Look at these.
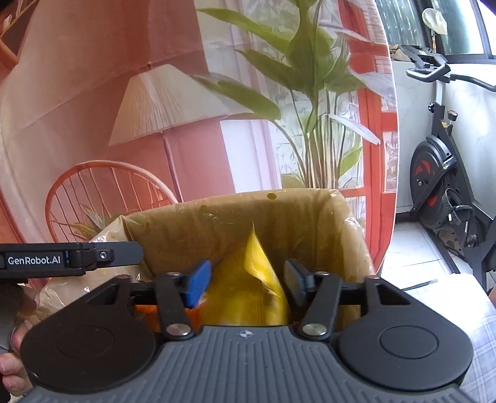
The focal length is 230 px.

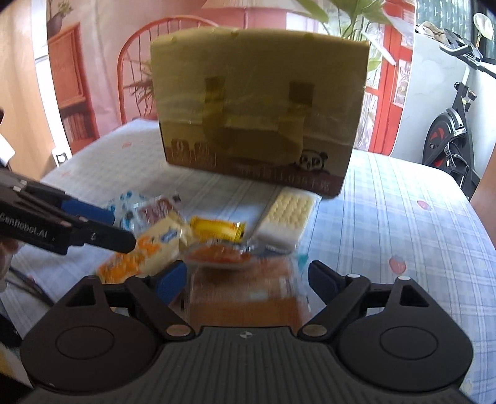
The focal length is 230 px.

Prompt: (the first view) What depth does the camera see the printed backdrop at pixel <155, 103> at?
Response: 36.1 cm

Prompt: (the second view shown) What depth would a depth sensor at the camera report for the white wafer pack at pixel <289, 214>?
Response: 25.7 cm

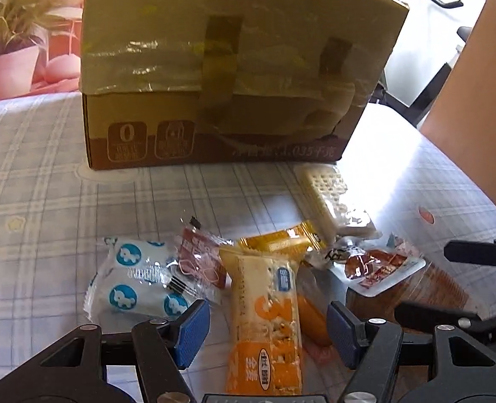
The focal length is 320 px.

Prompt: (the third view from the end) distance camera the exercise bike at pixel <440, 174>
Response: 77.3 cm

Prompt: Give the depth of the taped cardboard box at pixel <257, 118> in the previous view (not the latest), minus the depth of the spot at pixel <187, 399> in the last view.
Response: 21.5 cm

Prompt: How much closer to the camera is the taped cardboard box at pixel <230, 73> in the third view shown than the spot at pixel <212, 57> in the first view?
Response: 9.1 cm

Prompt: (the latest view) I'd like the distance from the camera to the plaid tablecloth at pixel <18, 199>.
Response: 23.1 cm

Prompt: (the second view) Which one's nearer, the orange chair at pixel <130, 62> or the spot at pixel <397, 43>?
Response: the spot at pixel <397, 43>

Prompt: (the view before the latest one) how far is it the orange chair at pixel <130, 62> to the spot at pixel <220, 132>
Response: 50.5 cm

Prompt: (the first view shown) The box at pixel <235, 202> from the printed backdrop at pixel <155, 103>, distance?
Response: 25.0 cm

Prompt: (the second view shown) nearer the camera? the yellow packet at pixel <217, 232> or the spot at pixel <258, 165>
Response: the yellow packet at pixel <217, 232>

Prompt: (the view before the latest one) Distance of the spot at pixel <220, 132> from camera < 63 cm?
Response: yes

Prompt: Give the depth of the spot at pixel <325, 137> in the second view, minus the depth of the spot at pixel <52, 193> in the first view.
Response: -14.1 cm

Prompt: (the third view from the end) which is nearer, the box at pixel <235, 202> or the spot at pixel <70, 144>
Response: the box at pixel <235, 202>

